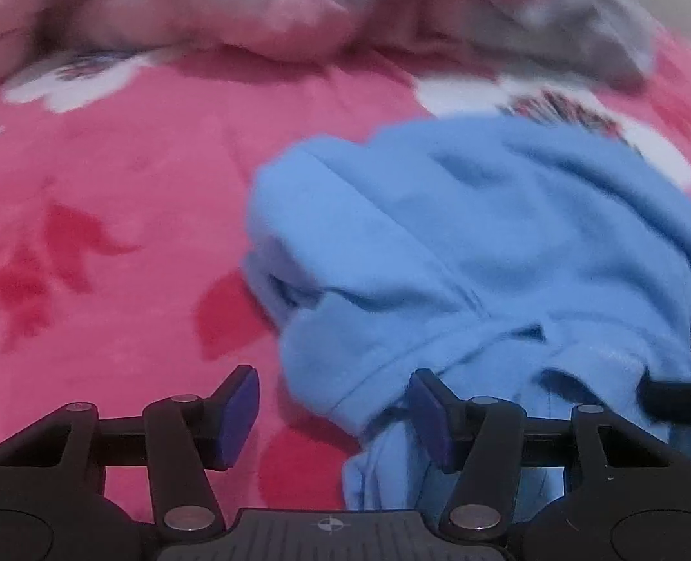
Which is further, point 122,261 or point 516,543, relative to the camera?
point 122,261

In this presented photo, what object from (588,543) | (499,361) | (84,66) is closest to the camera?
(588,543)

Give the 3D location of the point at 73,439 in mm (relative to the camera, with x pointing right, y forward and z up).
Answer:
(-52, 77, -31)

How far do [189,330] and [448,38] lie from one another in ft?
1.10

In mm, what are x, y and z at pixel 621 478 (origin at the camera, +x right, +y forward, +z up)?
(47, 66, -34)

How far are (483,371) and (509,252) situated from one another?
56 mm

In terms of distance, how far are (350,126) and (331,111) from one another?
2.5cm

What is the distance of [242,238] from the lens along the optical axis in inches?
9.84

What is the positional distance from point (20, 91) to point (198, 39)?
0.21 m

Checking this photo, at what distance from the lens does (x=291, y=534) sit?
0.06 meters

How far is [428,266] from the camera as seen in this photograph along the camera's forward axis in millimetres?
173

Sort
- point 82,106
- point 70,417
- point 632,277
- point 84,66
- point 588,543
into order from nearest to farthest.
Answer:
1. point 588,543
2. point 70,417
3. point 632,277
4. point 82,106
5. point 84,66

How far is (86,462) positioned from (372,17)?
14.73 inches

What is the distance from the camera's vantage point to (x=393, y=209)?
0.19 m

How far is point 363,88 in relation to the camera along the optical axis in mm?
354

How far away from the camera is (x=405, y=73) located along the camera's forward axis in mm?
371

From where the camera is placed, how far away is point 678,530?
51mm

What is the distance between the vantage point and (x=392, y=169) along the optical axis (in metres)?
0.20

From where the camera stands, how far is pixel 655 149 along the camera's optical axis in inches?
13.30

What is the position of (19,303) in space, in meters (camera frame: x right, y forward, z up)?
(-0.178, 0.215, -0.014)

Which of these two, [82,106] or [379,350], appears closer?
[379,350]

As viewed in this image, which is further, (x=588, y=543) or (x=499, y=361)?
(x=499, y=361)

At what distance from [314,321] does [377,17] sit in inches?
11.79
